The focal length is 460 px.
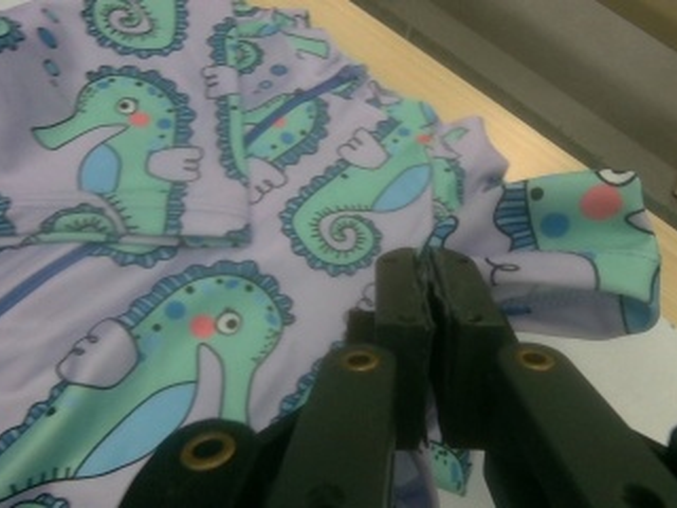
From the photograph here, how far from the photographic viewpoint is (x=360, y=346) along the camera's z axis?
0.242 feet

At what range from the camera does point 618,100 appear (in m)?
1.596

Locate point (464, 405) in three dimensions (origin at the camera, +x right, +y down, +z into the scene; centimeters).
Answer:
(2.1, 2.5, 7.5)

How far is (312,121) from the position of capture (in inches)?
8.87

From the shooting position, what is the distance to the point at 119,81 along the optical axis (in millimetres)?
221

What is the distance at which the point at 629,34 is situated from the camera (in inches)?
74.40

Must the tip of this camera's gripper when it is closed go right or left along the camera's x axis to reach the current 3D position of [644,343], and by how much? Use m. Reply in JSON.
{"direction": "right", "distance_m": 0.123}

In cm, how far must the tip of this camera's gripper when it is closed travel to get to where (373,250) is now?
8.4

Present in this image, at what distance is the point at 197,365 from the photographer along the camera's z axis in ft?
0.527

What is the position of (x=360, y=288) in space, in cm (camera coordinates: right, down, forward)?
(0.9, 1.4, 18.6)

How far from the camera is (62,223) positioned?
0.557ft

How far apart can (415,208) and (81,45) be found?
0.560 ft

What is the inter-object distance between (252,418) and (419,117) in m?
0.172

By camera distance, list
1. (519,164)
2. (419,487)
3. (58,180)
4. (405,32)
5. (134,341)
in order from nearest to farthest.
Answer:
(419,487)
(134,341)
(58,180)
(519,164)
(405,32)

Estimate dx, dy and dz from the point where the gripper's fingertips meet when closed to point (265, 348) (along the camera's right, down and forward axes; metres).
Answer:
(-0.045, 0.027, 0.057)

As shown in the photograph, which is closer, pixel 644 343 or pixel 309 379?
pixel 309 379

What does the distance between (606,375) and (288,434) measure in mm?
175

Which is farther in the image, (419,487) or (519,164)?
(519,164)

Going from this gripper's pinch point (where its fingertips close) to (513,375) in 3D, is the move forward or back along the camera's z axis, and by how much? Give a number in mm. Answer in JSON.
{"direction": "back", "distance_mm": 47}

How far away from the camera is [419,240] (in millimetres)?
199

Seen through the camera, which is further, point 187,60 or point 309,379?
point 187,60

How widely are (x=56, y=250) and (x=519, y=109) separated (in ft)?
4.970

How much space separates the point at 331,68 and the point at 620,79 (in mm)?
1890

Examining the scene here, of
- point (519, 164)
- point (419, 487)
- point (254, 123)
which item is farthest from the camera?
point (519, 164)

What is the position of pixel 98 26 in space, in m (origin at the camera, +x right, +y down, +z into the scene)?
(-0.112, -0.107, 0.226)

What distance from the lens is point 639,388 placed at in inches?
7.39

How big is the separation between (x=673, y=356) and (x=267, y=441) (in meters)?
0.218
